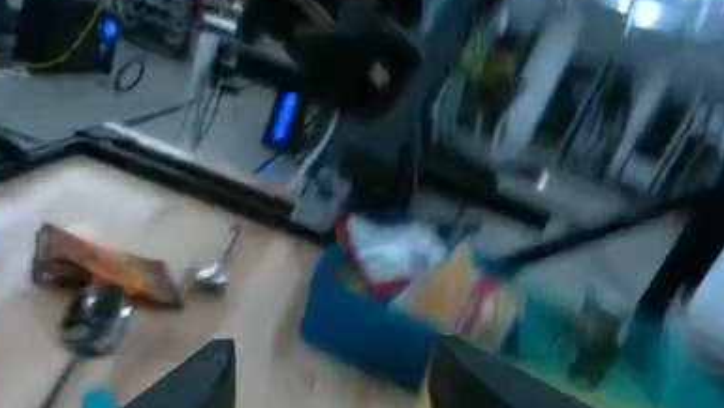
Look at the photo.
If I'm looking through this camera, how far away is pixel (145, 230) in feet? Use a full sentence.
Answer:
The camera sees pixel (145, 230) at a depth of 2.0 feet.
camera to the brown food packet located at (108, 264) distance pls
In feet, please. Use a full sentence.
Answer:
The brown food packet located at (108, 264) is at a depth of 1.6 feet.
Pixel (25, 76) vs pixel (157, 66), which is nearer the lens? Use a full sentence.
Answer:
The nearer to the camera, of pixel (25, 76) and pixel (157, 66), is pixel (25, 76).
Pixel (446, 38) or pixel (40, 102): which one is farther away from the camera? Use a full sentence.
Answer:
Between pixel (446, 38) and pixel (40, 102), the more distant from the lens is pixel (40, 102).
